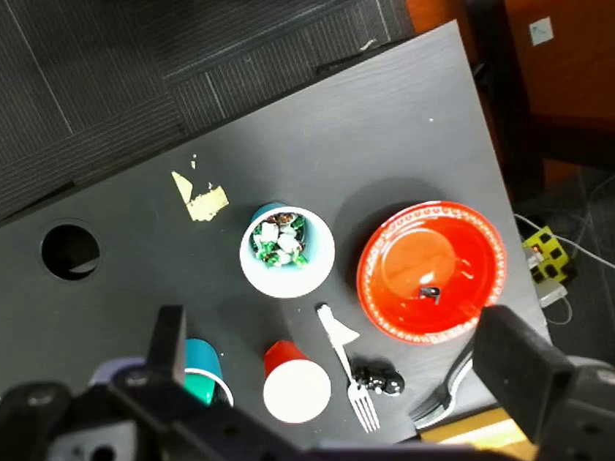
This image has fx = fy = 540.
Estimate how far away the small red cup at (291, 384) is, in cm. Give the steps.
Physical span ≈ 7.5 cm
Edges: (268, 411), (312, 361)
Apparent span = √((312 - 268)² + (411 - 361)²) = 67 px
Distance from the camera = focal length · physical span / apparent span = 540 · 7.5 / 67 = 60.4 cm
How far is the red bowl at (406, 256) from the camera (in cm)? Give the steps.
Physical span ≈ 18.1 cm
Edges: (376, 327), (483, 217)
Apparent span = √((483 - 376)² + (327 - 217)²) = 153 px
Distance from the camera = focal length · physical span / apparent span = 540 · 18.1 / 153 = 63.9 cm
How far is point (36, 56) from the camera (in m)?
1.26
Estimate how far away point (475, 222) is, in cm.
63.4
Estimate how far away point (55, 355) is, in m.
0.72
